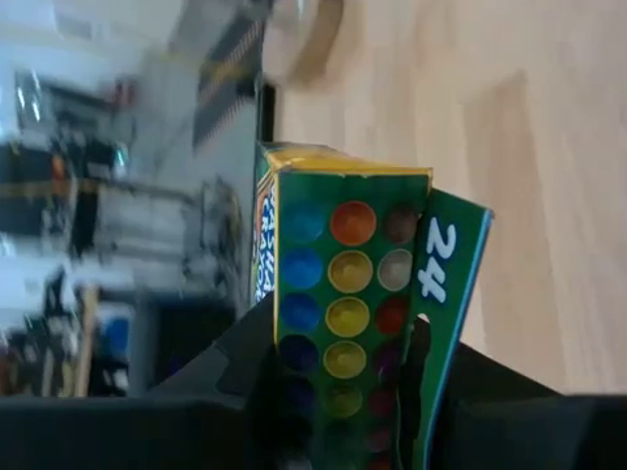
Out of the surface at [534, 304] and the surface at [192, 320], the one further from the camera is the surface at [192, 320].
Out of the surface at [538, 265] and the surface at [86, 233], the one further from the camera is the surface at [86, 233].
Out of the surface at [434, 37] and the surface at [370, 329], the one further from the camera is the surface at [434, 37].
